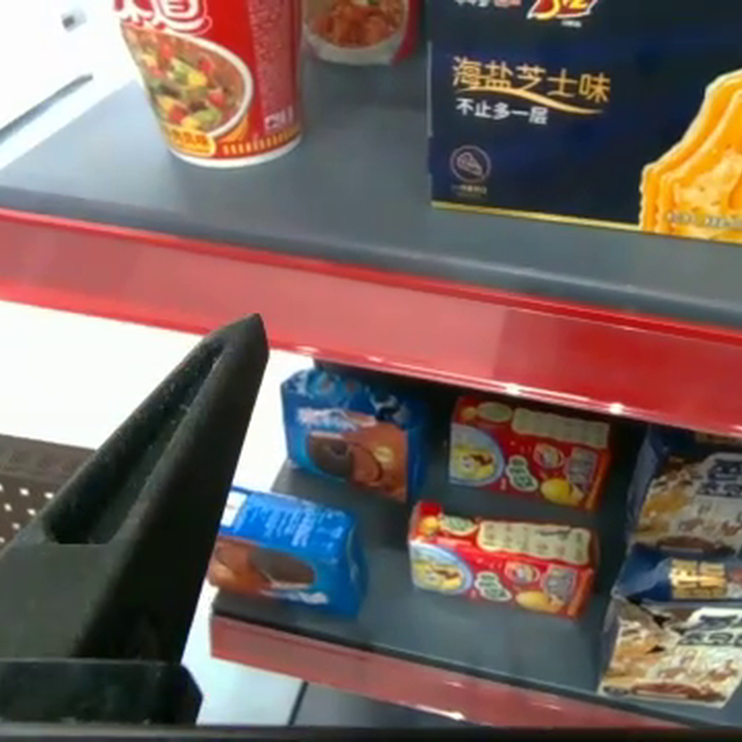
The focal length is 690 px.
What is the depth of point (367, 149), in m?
0.31
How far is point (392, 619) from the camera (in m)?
0.54
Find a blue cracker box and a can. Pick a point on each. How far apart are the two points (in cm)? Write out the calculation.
Blue cracker box: pixel (654, 116), depth ≈ 23.8 cm
Can: pixel (215, 48), depth ≈ 25.7 cm
Gap across the image ≈ 16.3 cm
Depth gap = 25.7 - 23.8 = 1.9 cm
Straight-line distance = √(gap across the image² + depth gap²) = √(16.3² + 1.9²) = 16.4 cm
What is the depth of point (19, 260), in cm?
28.0
